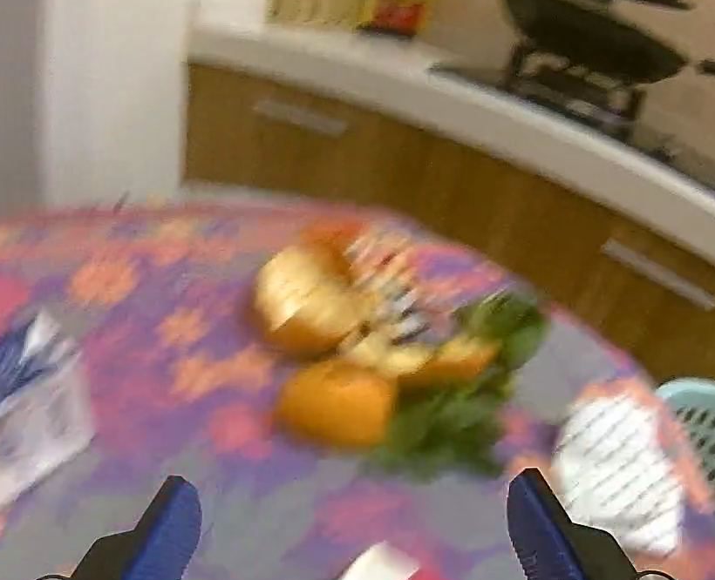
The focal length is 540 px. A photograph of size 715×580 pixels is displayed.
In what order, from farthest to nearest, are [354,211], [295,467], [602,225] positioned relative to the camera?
[602,225], [354,211], [295,467]

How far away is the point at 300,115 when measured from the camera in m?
0.675

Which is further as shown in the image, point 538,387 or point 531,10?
point 531,10

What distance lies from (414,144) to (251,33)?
0.920 feet

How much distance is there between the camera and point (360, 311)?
0.304m

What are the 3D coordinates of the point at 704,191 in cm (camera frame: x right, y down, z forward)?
(38.9, -12.2, 50.7)

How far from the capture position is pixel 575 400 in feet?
1.046

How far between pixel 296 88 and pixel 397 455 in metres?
0.547

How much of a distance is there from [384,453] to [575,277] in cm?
41.0

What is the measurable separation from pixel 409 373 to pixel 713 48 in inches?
39.84

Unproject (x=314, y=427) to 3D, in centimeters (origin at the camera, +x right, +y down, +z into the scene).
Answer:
(-2.0, 6.4, 24.3)

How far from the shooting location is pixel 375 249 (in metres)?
0.348

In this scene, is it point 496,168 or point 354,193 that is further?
point 354,193

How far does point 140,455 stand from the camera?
227mm

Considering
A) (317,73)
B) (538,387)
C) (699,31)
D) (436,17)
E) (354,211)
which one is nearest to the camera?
(538,387)

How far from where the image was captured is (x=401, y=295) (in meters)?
0.351

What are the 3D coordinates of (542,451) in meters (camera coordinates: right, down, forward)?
(0.104, 0.088, 0.276)

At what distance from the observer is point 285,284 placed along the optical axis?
305 millimetres

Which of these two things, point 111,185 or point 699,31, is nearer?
point 111,185

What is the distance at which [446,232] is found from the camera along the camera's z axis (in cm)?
63.8

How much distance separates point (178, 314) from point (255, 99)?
0.477 meters

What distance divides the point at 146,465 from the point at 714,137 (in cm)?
110.6

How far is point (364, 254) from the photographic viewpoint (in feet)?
1.100
